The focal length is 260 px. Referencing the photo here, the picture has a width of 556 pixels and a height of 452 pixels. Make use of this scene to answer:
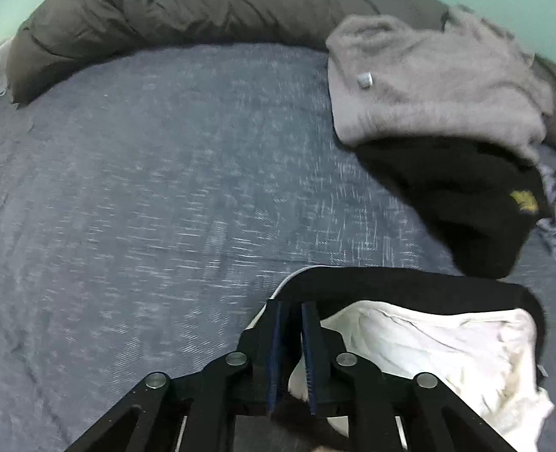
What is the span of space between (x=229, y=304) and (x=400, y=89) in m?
0.215

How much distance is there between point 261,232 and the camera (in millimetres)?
184

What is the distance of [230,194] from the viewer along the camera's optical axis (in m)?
0.198

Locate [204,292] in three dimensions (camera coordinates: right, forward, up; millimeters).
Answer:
(-47, 159, -42)

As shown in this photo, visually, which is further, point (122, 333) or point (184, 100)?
point (184, 100)

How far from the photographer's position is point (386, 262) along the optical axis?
0.601 ft

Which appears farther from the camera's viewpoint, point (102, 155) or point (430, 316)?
point (102, 155)

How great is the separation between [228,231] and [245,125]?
4.64 inches

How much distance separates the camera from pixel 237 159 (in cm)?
21.8

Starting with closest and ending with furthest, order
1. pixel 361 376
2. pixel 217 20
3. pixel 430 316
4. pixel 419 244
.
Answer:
pixel 361 376
pixel 430 316
pixel 419 244
pixel 217 20

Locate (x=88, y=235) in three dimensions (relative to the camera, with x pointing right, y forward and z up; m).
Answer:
(-0.149, 0.167, -0.006)

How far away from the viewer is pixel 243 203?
0.195m

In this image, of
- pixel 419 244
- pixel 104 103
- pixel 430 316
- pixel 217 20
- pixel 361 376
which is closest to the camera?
pixel 361 376

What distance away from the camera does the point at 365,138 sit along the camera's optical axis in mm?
211

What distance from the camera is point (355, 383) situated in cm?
6.1

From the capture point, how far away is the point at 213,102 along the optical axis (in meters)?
0.257

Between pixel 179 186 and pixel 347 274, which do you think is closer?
pixel 347 274

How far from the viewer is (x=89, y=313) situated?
0.138 metres

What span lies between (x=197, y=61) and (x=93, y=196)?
0.800 ft

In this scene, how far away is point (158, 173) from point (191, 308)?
0.385ft

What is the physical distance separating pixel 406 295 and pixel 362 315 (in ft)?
0.099

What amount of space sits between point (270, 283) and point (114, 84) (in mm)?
340

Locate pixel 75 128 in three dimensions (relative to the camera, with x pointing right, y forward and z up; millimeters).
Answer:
(-241, 226, 118)
